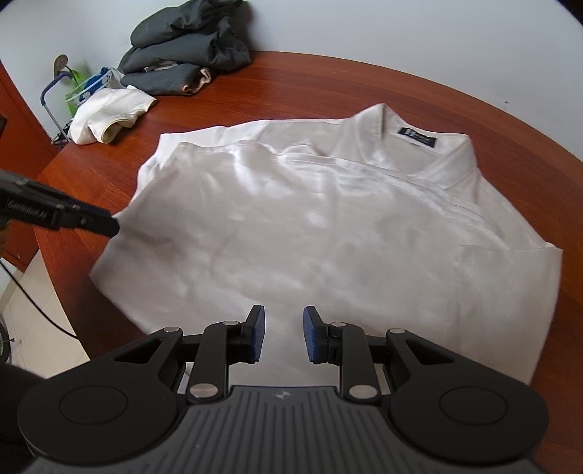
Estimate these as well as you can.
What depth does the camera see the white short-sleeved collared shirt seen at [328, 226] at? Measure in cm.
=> 27.0
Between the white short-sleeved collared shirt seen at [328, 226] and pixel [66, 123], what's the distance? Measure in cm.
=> 209.3
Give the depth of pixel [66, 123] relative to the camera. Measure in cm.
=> 131.7
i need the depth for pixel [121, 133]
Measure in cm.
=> 48.9
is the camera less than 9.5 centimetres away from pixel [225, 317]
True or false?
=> False
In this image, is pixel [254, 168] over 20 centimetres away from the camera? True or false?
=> True
